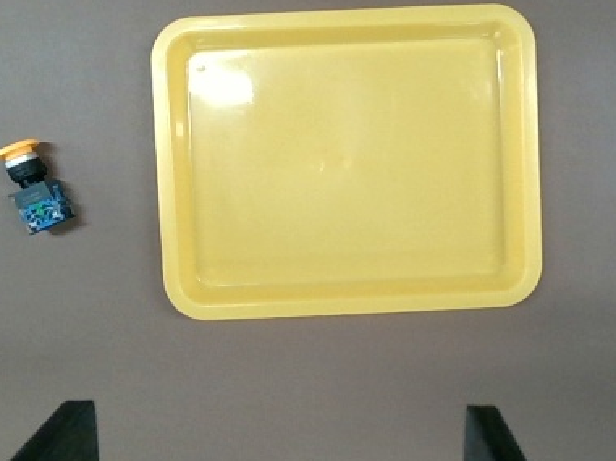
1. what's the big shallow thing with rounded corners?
a yellow tray
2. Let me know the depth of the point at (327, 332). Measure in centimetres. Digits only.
58.8
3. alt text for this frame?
A yellow tray and a small push-button-like part lie on a grey surface, with two dark gripper tips at the bottom edge.
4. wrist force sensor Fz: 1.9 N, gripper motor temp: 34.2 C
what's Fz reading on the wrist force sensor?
The wrist force sensor reads 1.9 N on Fz.
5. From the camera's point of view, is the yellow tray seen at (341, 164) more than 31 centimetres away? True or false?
true
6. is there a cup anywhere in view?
no, no cup
